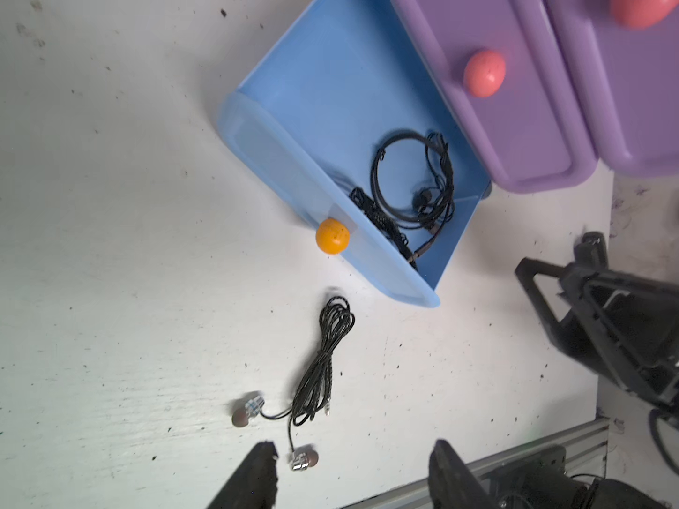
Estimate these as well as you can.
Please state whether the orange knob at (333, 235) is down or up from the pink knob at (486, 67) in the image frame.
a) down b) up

a

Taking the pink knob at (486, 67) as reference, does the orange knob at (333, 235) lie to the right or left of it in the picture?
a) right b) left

b

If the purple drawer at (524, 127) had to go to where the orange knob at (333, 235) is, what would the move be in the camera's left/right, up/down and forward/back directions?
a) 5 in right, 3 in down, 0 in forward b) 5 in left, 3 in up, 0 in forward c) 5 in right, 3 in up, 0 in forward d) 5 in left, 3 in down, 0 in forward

d

